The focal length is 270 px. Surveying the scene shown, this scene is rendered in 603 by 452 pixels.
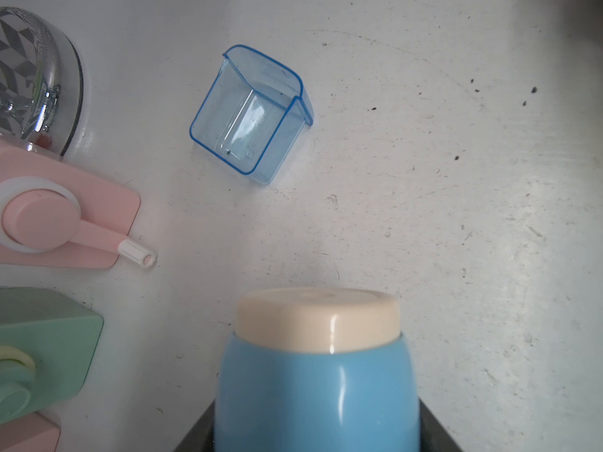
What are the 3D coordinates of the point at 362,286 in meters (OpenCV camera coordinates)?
(0.035, 0.033, 0.152)

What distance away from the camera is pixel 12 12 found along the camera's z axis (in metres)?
0.22

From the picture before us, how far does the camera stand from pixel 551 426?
126 millimetres

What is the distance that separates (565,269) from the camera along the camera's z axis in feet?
0.44

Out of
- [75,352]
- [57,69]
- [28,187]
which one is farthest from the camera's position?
[57,69]

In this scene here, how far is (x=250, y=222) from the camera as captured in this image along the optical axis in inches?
6.81

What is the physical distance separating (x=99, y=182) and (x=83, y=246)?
0.04 m

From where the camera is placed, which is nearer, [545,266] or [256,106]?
[545,266]

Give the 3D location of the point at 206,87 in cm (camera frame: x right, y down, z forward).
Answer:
(-6.9, -9.4, 19.6)

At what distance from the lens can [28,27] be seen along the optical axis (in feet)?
0.71

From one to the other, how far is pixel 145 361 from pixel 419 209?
19.8 cm

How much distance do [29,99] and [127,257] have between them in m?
0.14

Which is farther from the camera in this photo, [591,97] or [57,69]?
[57,69]

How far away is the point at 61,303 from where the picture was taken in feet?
0.57

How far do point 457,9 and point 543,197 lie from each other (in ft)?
0.37

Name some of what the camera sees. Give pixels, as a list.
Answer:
- blue sharpener (315, 382)
- clear blue tray (249, 113)

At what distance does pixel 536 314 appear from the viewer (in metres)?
0.13

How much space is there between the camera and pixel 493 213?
14.5 centimetres
